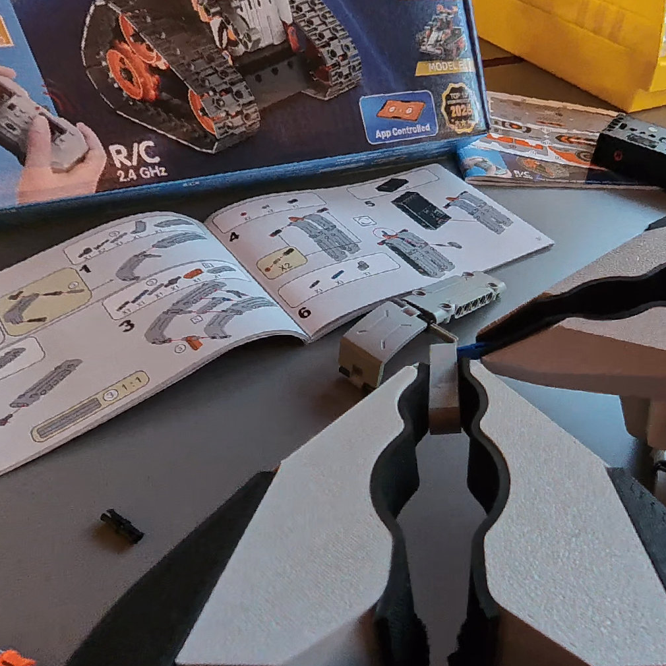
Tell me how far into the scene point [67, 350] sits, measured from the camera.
271 mm
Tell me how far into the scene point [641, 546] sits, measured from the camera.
67 mm
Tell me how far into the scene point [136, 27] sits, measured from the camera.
325 mm
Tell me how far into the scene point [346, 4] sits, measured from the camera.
355 mm
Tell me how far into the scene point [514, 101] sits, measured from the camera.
521 mm
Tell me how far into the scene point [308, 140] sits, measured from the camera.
352 mm
